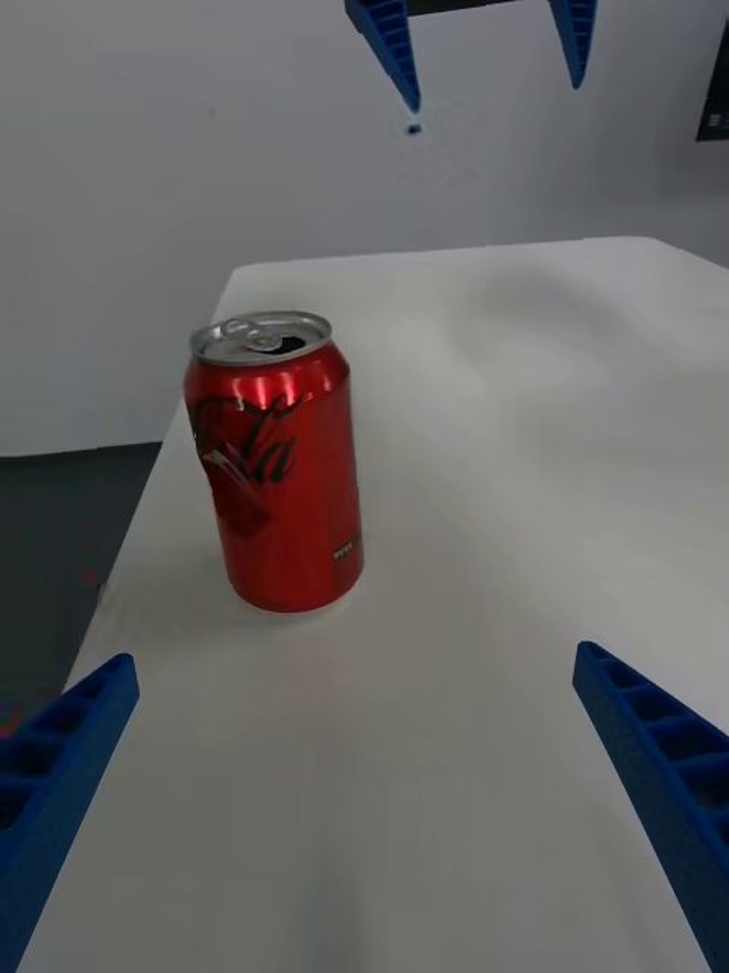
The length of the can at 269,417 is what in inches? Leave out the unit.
5.1
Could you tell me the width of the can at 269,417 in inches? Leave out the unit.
2.4
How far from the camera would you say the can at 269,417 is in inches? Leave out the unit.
8.2
